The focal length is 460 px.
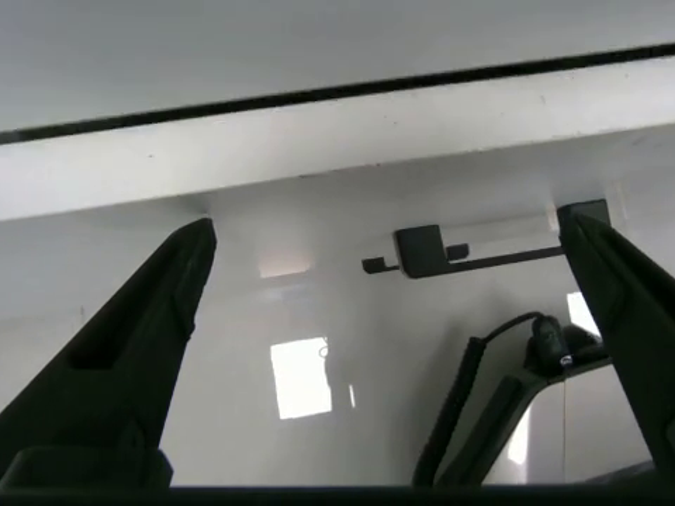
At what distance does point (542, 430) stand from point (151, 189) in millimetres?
381

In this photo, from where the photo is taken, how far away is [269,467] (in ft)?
1.891

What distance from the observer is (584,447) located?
0.378m

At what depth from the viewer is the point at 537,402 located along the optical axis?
1.222 feet

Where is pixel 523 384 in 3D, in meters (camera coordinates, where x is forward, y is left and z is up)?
(0.385, -0.159, -0.113)

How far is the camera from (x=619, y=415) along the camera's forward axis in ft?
1.242

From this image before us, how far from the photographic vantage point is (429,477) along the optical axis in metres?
0.450

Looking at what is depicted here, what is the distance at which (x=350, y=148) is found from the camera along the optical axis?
106 millimetres

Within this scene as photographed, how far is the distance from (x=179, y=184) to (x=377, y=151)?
0.045 metres

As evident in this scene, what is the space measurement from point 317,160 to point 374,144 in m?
0.014

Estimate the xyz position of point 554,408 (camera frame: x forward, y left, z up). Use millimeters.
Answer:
(373, -181, -130)

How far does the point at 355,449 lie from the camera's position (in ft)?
1.869

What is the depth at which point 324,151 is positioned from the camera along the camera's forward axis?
0.106m

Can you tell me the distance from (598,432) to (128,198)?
1.364 feet

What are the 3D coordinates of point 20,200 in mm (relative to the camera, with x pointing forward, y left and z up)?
(107, 71, 12)

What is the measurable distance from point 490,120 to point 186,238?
0.079m

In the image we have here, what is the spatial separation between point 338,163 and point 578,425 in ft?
1.232

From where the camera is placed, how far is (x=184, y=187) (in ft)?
0.343
